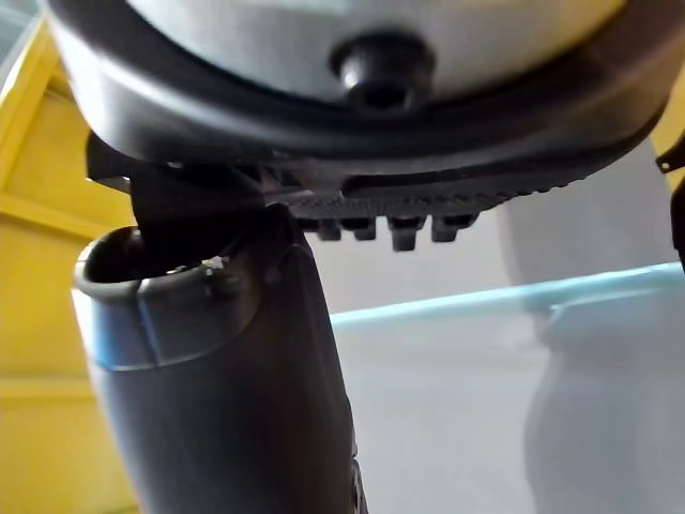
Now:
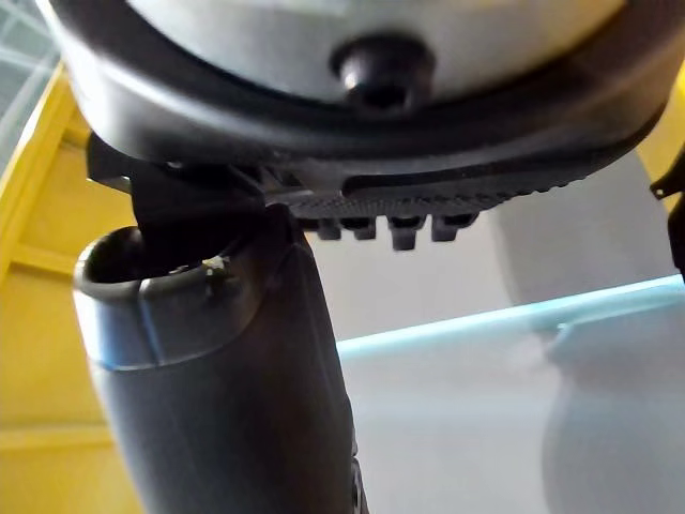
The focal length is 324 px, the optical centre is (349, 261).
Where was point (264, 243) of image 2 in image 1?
on the gripper
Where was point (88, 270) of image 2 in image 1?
on the gripper
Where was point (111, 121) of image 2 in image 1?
on the gripper
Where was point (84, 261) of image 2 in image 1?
on the gripper
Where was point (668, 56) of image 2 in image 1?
on the gripper
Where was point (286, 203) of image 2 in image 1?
on the gripper
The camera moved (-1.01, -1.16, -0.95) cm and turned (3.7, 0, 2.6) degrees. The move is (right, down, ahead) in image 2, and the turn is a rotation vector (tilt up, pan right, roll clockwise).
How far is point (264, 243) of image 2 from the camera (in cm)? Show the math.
Same point in image 1: it moves with the camera, so can't triangulate
Depth by eye ≈ 6.8 cm
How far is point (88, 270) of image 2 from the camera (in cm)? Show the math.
Same point in image 1: it moves with the camera, so can't triangulate
Depth by eye ≈ 6.4 cm
